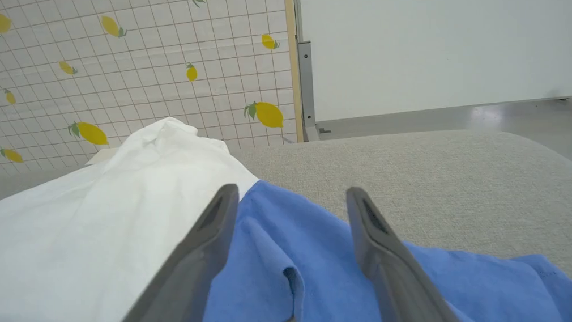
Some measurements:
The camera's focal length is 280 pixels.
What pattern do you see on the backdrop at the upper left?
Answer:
It has yellow lemons with green leaves over a grid of thin lines.
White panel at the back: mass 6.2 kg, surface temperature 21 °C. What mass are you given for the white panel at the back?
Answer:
The white panel's mass is given as 6.2 kg.
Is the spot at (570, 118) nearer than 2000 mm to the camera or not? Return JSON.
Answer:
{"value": true}
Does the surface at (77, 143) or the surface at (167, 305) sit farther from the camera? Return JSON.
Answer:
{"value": "surface at (77, 143)"}
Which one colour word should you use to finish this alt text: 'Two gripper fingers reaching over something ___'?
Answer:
Blue
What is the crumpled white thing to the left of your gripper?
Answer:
a piece of cloth
